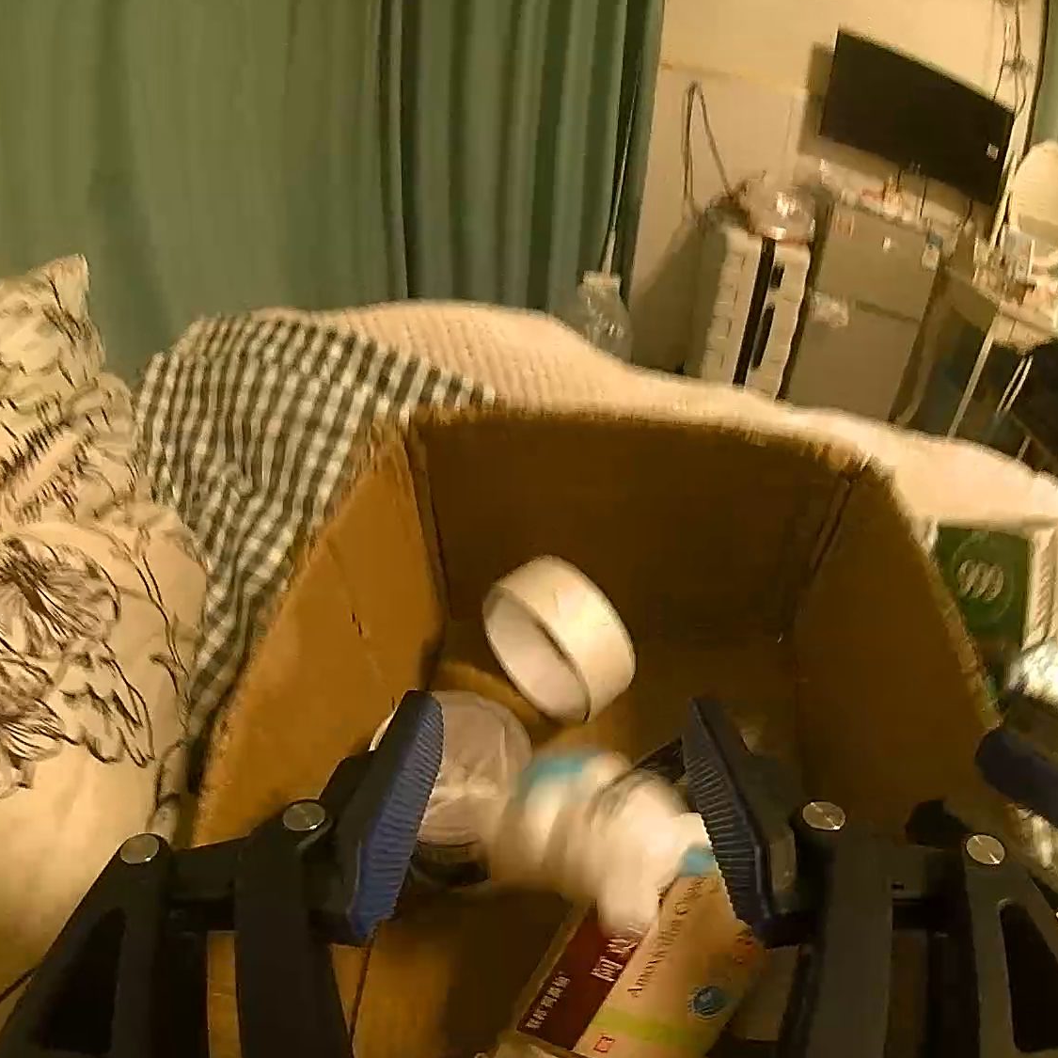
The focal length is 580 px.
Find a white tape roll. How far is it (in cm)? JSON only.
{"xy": [559, 634], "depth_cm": 24.2}
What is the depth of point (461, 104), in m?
1.51
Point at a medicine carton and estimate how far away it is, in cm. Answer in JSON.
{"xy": [657, 977], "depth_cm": 16.4}
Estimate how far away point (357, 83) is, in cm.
130.1
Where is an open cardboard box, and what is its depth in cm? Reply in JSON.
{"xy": [648, 450], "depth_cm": 24.6}
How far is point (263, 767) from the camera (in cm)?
14.6
